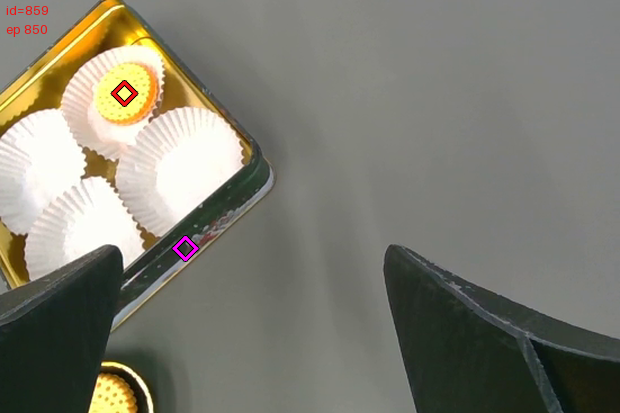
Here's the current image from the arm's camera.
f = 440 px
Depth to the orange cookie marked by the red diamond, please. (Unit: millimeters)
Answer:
325 millimetres.
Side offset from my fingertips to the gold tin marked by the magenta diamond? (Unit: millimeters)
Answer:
Left 45 millimetres.
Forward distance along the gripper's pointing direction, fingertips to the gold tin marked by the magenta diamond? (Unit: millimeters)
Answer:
71 millimetres.
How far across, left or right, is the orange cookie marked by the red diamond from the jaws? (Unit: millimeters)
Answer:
Left 98 millimetres.
